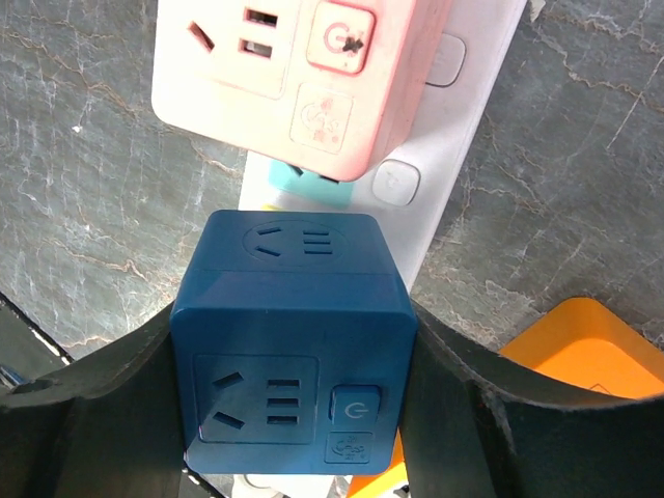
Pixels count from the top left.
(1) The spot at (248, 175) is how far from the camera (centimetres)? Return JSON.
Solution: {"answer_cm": 17.9}
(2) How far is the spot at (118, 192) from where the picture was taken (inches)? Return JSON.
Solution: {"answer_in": 9.5}
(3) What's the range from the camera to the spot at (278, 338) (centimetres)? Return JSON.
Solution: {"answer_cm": 10.5}
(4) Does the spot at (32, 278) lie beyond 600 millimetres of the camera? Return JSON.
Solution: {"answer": false}
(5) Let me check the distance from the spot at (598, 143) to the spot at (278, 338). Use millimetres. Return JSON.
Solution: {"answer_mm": 136}
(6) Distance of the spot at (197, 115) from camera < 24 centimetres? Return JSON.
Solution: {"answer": true}
